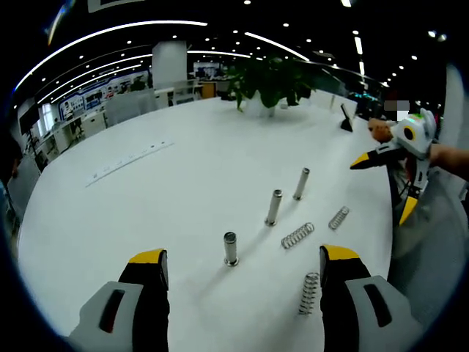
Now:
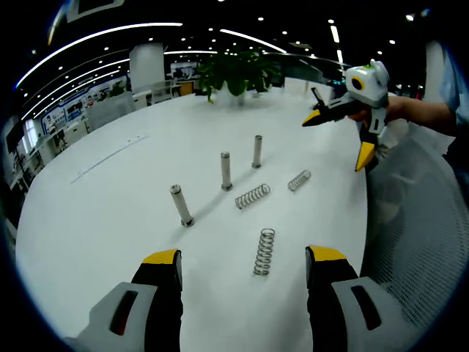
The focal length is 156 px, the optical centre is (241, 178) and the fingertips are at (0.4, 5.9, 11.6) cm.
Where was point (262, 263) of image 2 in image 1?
[306, 304]
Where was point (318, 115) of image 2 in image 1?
[366, 159]
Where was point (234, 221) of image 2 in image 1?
[278, 262]
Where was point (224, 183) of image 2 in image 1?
[269, 218]
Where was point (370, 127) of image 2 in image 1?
[415, 179]
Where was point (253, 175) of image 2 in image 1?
[295, 208]
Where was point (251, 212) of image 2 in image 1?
[295, 252]
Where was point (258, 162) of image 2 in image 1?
[300, 194]
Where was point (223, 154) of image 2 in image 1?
[275, 192]
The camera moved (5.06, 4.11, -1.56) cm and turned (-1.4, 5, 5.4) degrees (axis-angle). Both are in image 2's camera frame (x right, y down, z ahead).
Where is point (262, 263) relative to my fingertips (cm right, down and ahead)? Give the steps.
Match in image 1: (306, 304)
Lens distortion: too large to triangulate
Estimated depth ≈ 14.6 cm
Right of the camera ≈ 2.2 cm
Down from the camera ≈ 9.0 cm
Offset = (right, down, depth) − fingertips = (2.2, 9.0, 14.6) − (0.4, 5.9, 11.6) = (1.8, 3.1, 3.0) cm
Between the fingers? no
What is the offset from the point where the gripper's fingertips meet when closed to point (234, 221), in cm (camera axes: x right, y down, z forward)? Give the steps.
Match in image 1: (278, 262)
Lens distortion: too large to triangulate
Estimated depth ≈ 18.9 cm
Right of the camera ≈ -0.9 cm
Down from the camera ≈ 5.4 cm
Offset = (right, down, depth) − fingertips = (-0.9, 5.4, 18.9) − (0.4, 5.9, 11.6) = (-1.3, -0.5, 7.3) cm
Between the fingers? no
